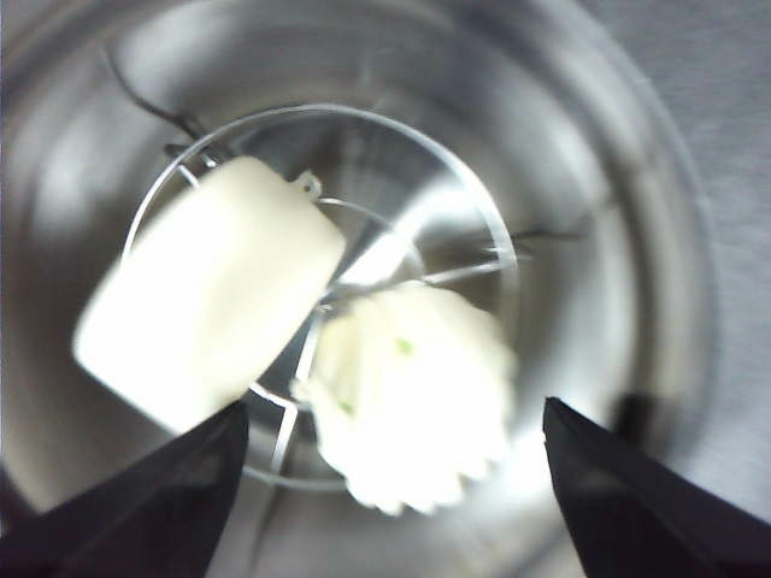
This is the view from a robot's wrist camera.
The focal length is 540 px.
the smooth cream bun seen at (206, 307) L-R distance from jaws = 4.3 cm left
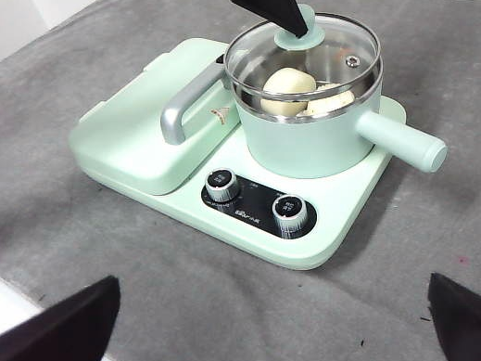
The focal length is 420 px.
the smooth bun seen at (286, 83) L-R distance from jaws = 1.3 cm right
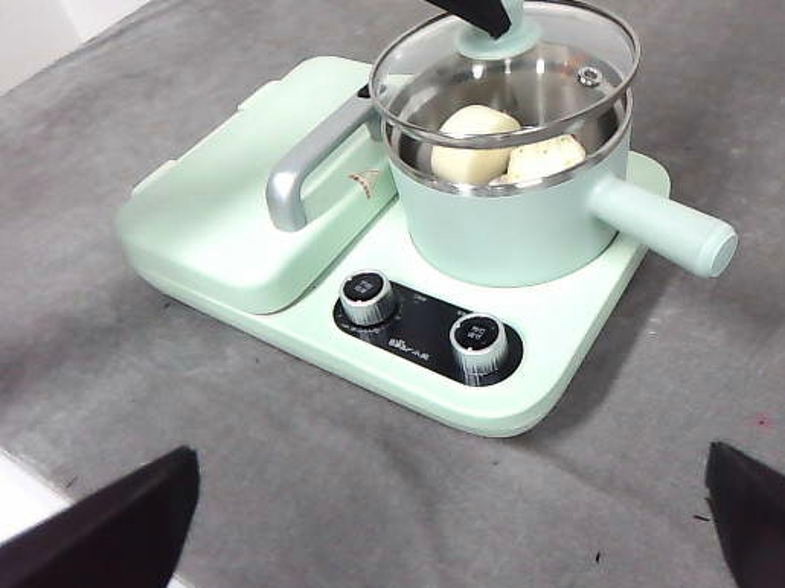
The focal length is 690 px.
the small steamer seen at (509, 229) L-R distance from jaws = 3.4 cm right
